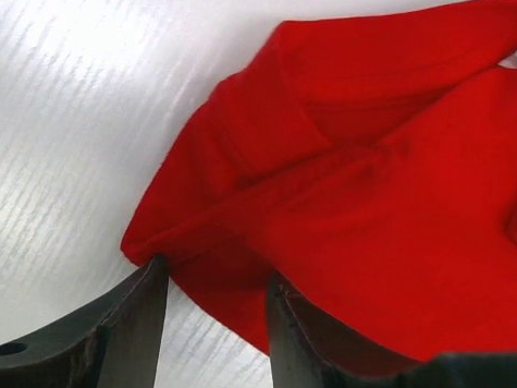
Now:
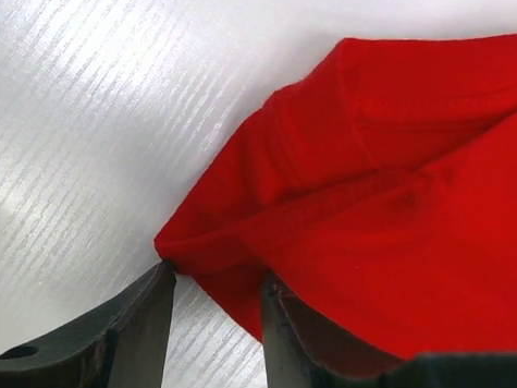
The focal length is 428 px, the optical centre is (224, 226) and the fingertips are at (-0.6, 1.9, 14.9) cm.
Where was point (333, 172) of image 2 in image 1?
[282, 156]
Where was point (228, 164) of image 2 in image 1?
[180, 159]
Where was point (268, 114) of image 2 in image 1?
[213, 107]
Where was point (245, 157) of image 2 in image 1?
[196, 151]
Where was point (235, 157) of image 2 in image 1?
[187, 152]
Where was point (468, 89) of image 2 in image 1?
[412, 63]
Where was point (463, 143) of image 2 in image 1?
[412, 117]
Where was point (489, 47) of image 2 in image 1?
[433, 17]
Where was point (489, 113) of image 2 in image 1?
[439, 85]
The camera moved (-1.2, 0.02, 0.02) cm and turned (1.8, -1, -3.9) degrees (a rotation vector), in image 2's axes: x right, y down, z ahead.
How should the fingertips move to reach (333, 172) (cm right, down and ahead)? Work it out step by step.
In image 1: (282, 156)
Lens distortion: small
Without the rotation = (282, 156) rotated by (-1.8, 1, 3.9) degrees = (294, 174)
Parallax in x = 294 - 333 = -39 px
Pixels from centre = 294 - 224 = 70 px
Depth = (focal length × move right - pixels from centre × move ahead) / parallax = (428 × (-1.2) - 70 × 0.02) / (-39) = (-513.6 - 1.4) / (-39) = -515 / (-39) = 13.2 cm
Right of the camera = (x - centre x) × depth / focal length = (333 - 224) × 13.2 / 428 = 3.4 cm
Down from the camera = (y - centre y) × depth / focal length = (172 - 226) × 13.2 / 428 = -1.7 cm
From the fingertips = (right, down, depth) - fingertips = (3.4, -1.7, 13.2) - (-0.6, 1.9, 14.9) = (4.0, -3.6, -1.7) cm
Would closing now pinch that exact spot? no
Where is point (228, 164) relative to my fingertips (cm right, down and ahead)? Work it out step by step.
In image 1: (180, 159)
Lens distortion: small
Without the rotation = (180, 159) rotated by (-1.8, 1, 3.9) degrees = (192, 170)
Parallax in x = 192 - 228 = -36 px
Pixels from centre = 192 - 224 = -32 px
Depth = (focal length × move right - pixels from centre × move ahead) / parallax = (428 × (-1.2) - (-32) × 0.02) / (-36) = (-513.6 - (-0.64)) / (-36) = -512.96 / (-36) = 14.2 cm
Right of the camera = (x - centre x) × depth / focal length = (228 - 224) × 14.2 / 428 = 0.1 cm
Down from the camera = (y - centre y) × depth / focal length = (164 - 226) × 14.2 / 428 = -2.1 cm
From the fingertips = (right, down, depth) - fingertips = (0.1, -2.1, 14.2) - (-0.6, 1.9, 14.9) = (0.7, -4.0, -0.7) cm
Would closing now pinch that exact spot? no
